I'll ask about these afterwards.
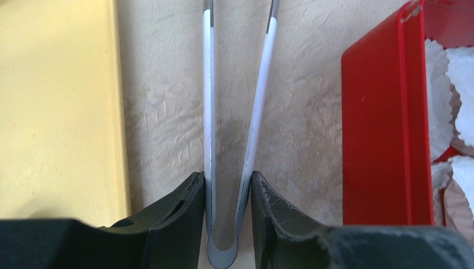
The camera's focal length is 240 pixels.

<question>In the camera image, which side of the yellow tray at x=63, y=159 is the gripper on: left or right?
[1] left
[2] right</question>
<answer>2</answer>
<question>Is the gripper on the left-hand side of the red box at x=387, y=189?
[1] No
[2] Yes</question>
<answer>2</answer>
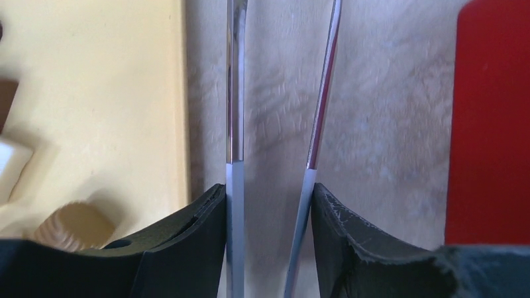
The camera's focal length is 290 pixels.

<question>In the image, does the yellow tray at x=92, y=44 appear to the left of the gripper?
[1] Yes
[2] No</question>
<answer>1</answer>
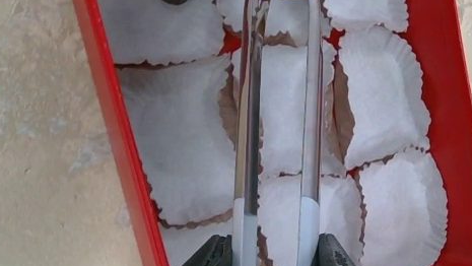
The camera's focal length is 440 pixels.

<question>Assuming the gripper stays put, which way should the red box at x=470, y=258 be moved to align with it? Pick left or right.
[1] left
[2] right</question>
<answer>1</answer>
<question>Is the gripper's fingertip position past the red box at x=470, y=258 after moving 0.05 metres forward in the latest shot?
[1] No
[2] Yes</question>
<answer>1</answer>
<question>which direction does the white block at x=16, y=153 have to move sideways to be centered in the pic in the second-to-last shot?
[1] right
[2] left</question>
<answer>1</answer>
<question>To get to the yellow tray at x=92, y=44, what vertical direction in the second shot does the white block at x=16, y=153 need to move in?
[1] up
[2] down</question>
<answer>1</answer>
